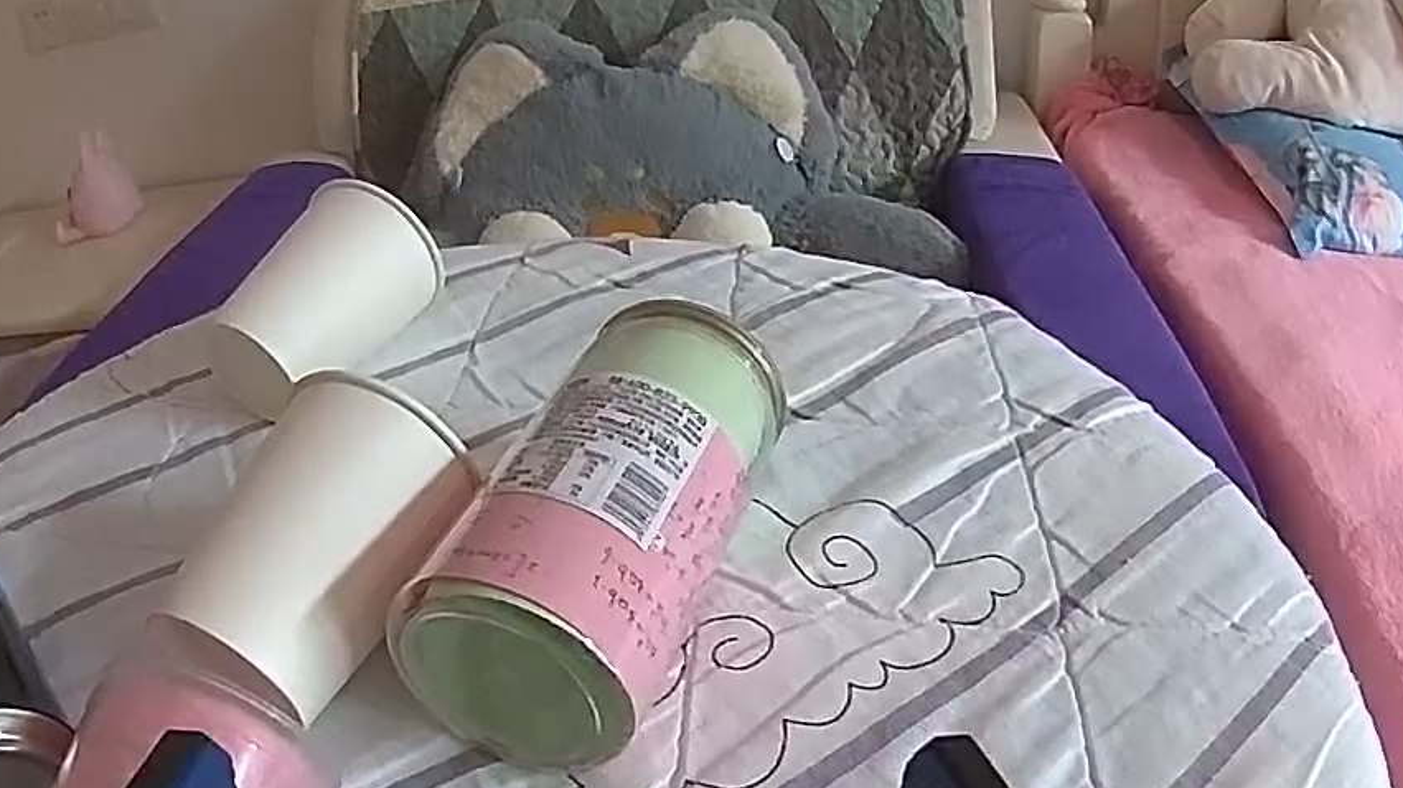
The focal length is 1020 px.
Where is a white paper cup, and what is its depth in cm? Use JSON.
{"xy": [356, 264], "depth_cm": 39.8}
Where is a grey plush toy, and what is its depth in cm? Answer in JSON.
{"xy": [714, 139], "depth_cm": 90.1}
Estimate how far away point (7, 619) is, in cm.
26.8
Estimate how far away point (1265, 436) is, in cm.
57.2
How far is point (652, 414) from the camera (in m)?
0.271
